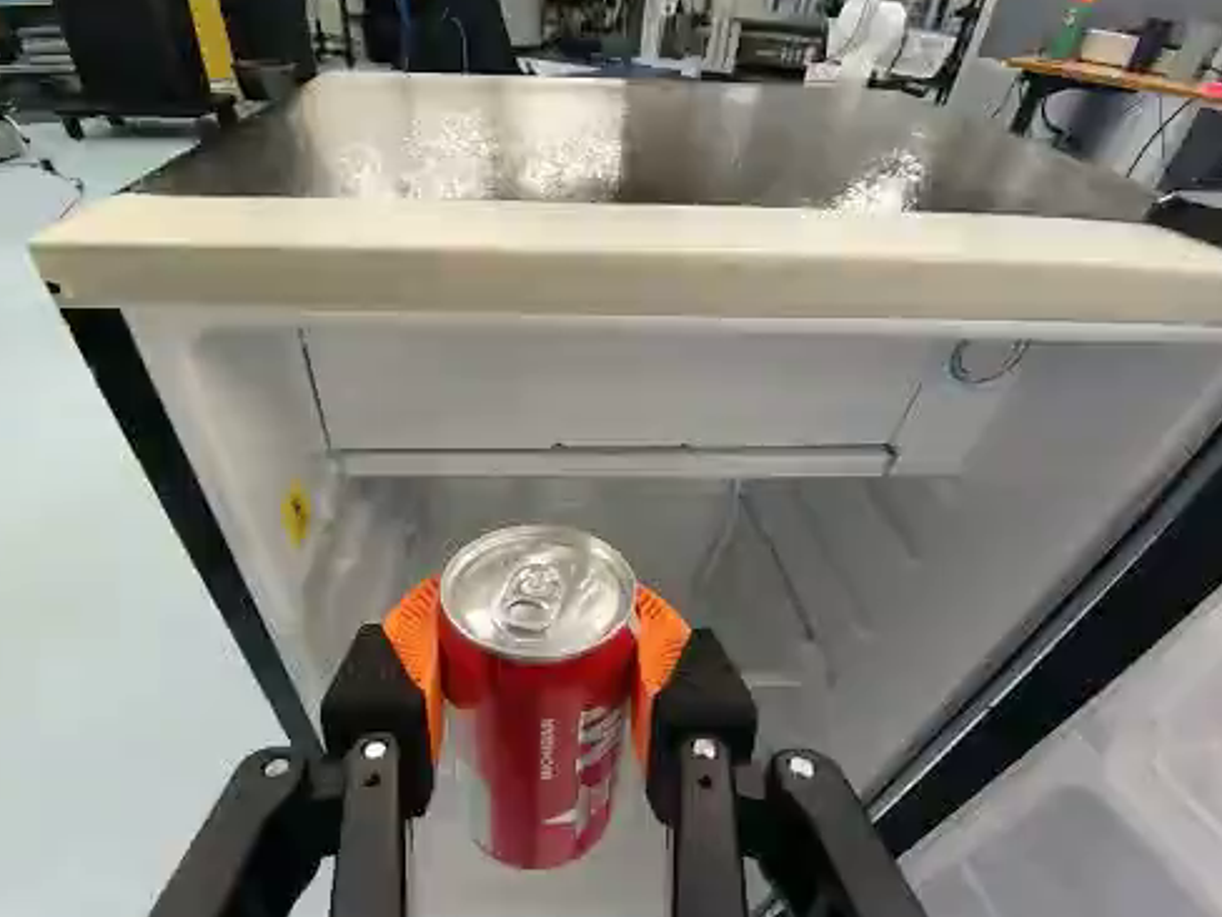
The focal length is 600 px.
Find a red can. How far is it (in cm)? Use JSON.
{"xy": [534, 597], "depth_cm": 17.4}
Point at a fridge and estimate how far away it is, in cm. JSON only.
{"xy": [947, 454], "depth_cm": 36.6}
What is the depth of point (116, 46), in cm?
324.5
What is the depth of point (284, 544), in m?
0.311
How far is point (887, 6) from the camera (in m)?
2.020
